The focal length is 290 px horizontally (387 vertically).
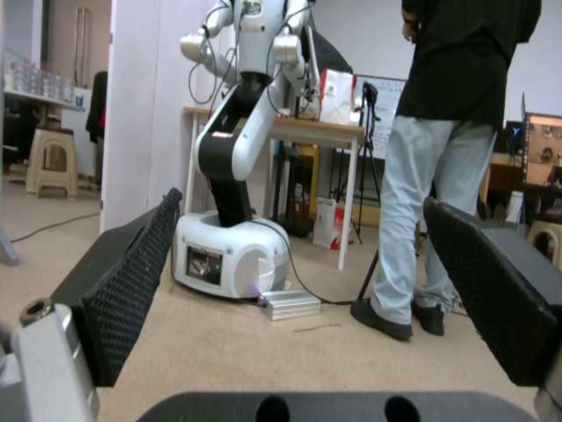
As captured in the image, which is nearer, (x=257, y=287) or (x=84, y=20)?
(x=257, y=287)

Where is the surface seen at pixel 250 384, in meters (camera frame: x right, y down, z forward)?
(-0.080, 0.336, 0.737)

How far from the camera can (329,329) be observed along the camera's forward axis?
1069mm

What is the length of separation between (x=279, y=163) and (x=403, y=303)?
2.10 metres

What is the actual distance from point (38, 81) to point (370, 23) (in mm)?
4017

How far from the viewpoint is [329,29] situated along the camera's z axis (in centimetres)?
414.1

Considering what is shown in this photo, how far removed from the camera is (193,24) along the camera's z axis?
2.02m

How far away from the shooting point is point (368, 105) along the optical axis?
3194mm

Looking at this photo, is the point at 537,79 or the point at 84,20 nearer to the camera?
the point at 537,79

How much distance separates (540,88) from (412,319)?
345.1 cm

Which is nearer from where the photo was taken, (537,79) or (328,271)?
(328,271)

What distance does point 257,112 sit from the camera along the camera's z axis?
1189 mm

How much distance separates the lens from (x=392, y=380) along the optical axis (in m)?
0.84

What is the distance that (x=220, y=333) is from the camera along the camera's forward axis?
0.94m

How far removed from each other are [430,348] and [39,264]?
5.283 feet

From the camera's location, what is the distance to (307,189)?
370.2cm

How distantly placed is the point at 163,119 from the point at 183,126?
180 mm

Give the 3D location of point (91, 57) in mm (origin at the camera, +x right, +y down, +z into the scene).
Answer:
(-3211, -1945, 4792)

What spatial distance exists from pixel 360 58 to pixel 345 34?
35.1cm

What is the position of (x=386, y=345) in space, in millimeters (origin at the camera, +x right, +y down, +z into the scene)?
(373, 360, 1020)

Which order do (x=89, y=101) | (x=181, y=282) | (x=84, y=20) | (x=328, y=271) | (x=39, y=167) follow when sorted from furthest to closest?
(x=84, y=20) → (x=89, y=101) → (x=39, y=167) → (x=328, y=271) → (x=181, y=282)

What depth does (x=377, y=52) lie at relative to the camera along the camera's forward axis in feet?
12.94

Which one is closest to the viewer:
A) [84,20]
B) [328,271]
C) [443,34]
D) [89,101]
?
[443,34]
